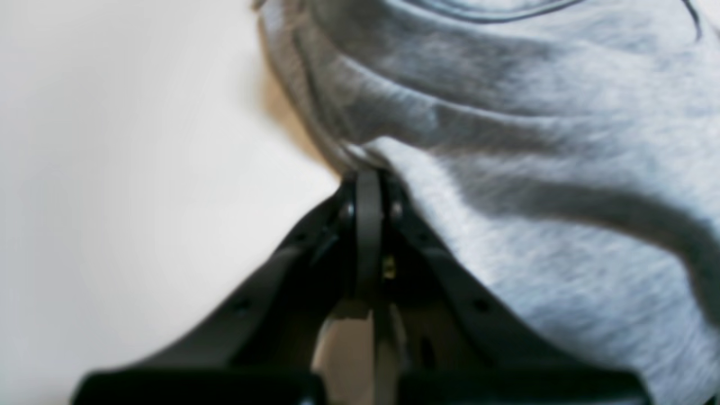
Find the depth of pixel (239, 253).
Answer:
130 millimeters
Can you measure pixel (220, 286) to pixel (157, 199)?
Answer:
46 millimeters
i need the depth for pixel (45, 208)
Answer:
119 millimeters
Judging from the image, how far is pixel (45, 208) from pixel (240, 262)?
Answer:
79 millimeters
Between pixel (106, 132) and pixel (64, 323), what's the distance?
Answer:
78 millimeters
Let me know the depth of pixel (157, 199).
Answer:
130 millimeters
